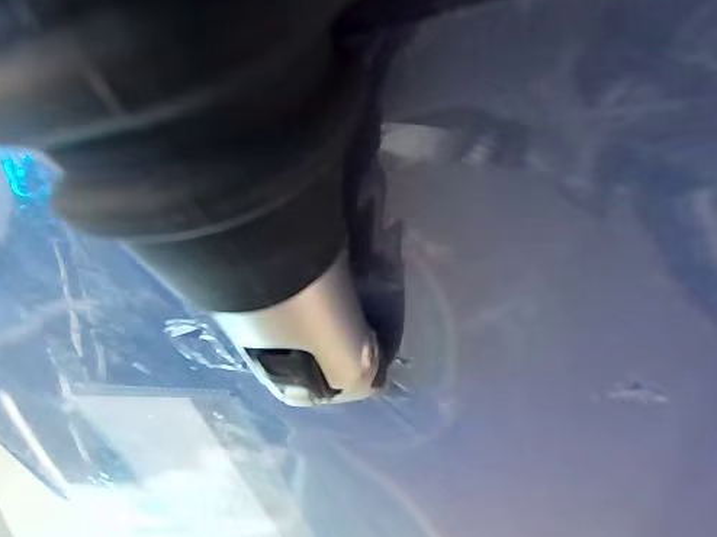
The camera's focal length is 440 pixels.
distance from camera to the point at (617, 221) (mm):
71
distance from camera to the point at (661, 73) (mm):
61
distance from camera to the folder at pixel (600, 330) (mm):
81
distance from camera to the point at (481, 135) (mm):
70
distance from camera to the point at (334, 38) (mm):
69
distance from camera to the point at (650, 228) (mm):
70
viewer distance to the point at (218, 232) (mm):
70
depth of the point at (594, 362) (mm):
85
